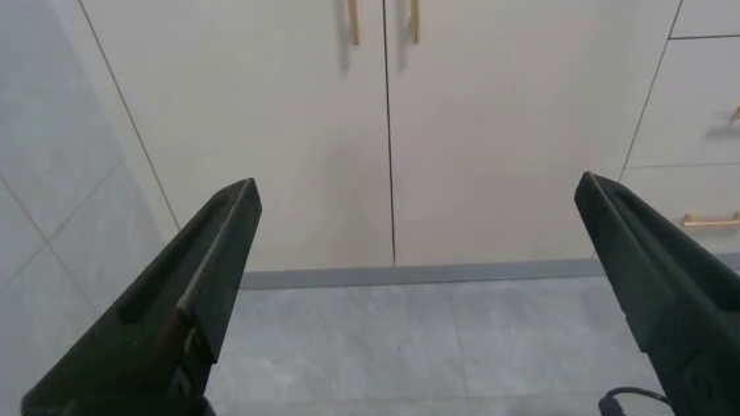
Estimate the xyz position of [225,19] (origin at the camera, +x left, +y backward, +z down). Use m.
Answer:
(0.198, -0.593, -0.259)

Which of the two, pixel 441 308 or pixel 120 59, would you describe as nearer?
pixel 120 59

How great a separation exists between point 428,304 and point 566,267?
0.34m

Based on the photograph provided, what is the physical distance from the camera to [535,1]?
56.9cm

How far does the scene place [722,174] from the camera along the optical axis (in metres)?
0.76

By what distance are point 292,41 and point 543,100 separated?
391 mm

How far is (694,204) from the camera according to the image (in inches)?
31.58

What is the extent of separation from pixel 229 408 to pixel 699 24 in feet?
3.32

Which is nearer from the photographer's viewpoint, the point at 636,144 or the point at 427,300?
the point at 636,144

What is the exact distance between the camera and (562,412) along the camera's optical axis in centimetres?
76.6

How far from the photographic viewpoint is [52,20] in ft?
1.93

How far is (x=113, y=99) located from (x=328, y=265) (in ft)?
1.59

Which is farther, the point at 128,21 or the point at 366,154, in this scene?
the point at 366,154

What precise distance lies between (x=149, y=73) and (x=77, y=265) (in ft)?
0.97

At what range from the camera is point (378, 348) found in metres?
0.90

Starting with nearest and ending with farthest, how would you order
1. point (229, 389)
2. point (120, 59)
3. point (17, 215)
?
point (17, 215) → point (120, 59) → point (229, 389)

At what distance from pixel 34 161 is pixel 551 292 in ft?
3.18

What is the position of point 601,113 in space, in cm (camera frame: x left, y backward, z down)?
(-37.4, -67.5, -15.3)

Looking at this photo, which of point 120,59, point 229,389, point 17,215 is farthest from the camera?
point 229,389

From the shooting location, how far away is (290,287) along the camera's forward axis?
1037 mm

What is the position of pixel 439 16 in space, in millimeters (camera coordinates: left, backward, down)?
(-95, -585, -264)

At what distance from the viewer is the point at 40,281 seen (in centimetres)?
55.9

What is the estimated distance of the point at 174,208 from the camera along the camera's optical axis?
31.97 inches
